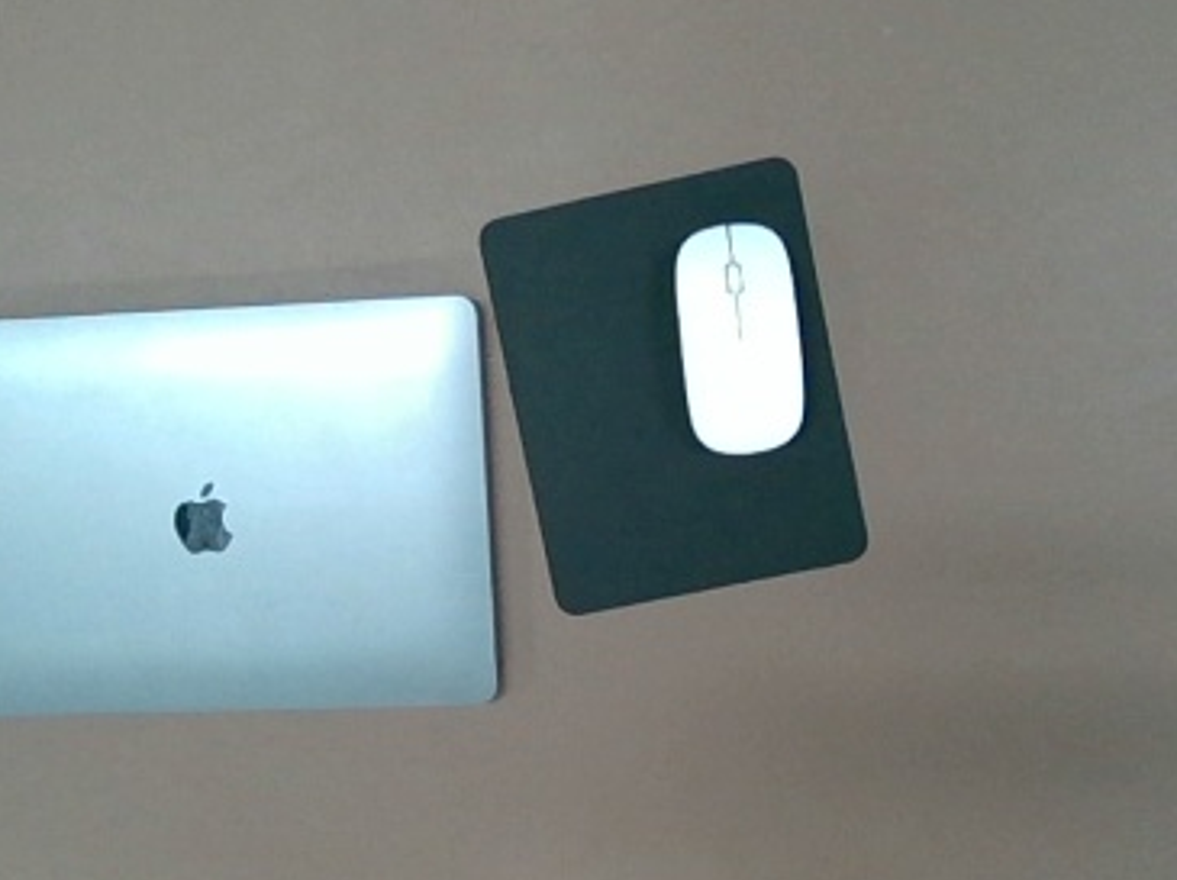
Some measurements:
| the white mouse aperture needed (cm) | 6 |
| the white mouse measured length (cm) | 11 |
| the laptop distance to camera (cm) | 66 |
